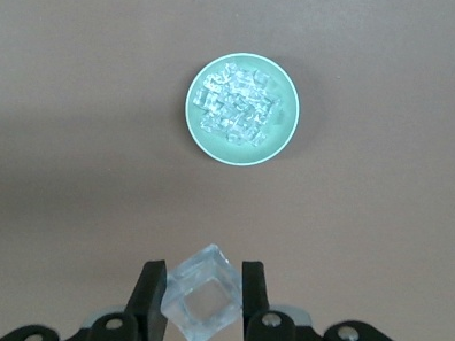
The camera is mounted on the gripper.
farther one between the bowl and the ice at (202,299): the bowl
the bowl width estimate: 14 cm
